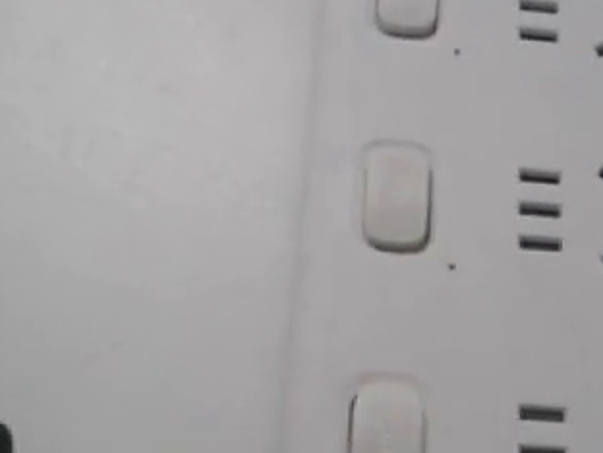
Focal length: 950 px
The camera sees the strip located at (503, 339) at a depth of one hundred fifty-two millimetres.
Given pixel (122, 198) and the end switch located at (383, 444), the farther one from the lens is pixel (122, 198).
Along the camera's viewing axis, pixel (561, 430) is one hundred forty-six millimetres out.
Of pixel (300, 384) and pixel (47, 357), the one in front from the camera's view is pixel (300, 384).
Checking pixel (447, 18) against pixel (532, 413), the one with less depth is pixel (532, 413).
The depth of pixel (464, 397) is one hundred forty-eight millimetres.
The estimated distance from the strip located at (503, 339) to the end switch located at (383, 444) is twenty-six millimetres.
